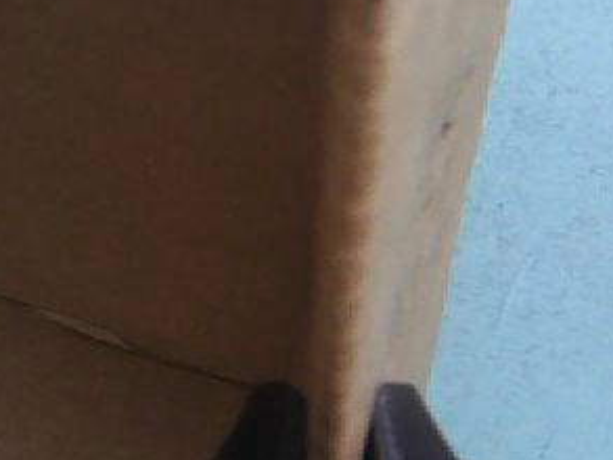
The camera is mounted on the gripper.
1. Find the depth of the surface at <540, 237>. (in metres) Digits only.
0.289
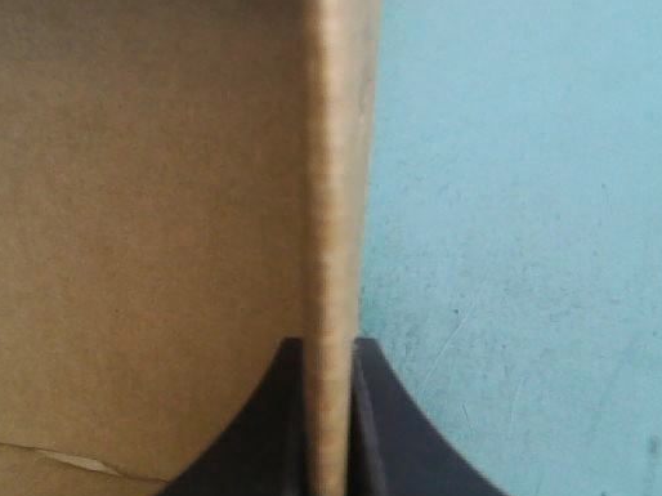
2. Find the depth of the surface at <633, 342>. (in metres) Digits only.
0.355
